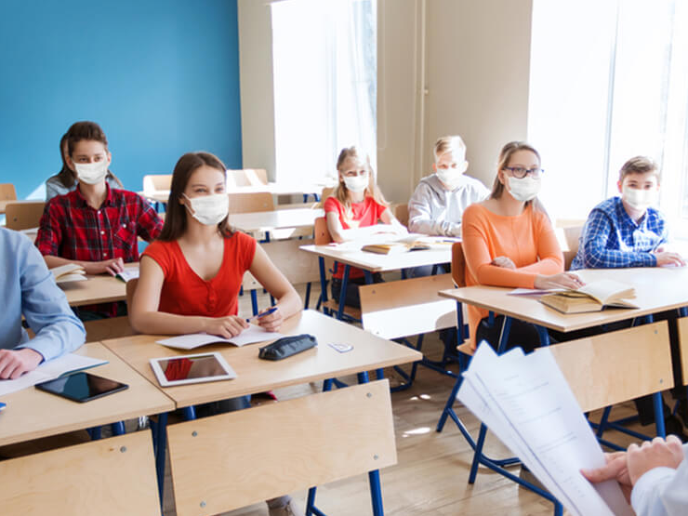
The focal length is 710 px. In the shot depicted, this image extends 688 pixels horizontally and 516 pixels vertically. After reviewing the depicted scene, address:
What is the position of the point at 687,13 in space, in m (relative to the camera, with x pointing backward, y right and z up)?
(-3.49, 1.76, 1.25)

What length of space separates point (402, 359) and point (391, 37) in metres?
3.80

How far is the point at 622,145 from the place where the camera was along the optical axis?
3958 mm

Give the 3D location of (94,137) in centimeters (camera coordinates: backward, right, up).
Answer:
(-335, -116, 56)

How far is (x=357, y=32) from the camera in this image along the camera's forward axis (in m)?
6.03

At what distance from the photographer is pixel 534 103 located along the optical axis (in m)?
4.21

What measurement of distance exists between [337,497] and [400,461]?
365 mm

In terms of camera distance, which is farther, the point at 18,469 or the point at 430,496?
the point at 430,496

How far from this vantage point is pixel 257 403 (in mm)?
2210

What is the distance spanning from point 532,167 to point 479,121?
5.33 feet

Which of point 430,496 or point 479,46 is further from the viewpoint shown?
point 479,46

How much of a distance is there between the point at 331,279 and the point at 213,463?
250cm

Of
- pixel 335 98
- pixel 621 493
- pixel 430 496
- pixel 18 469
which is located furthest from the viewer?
pixel 335 98

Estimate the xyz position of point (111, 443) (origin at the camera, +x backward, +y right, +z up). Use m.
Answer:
(-1.60, -0.51, -0.41)

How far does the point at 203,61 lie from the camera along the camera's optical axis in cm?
738

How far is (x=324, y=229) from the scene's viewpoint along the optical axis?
401cm

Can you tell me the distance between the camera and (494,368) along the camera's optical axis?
1.02 metres

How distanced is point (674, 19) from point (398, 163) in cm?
227

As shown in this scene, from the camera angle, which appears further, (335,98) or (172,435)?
(335,98)

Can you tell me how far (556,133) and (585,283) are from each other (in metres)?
1.80

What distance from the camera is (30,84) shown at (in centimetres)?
661

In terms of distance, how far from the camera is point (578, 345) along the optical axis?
6.54 feet

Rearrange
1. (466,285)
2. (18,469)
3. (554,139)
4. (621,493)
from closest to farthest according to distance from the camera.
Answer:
(621,493)
(18,469)
(466,285)
(554,139)
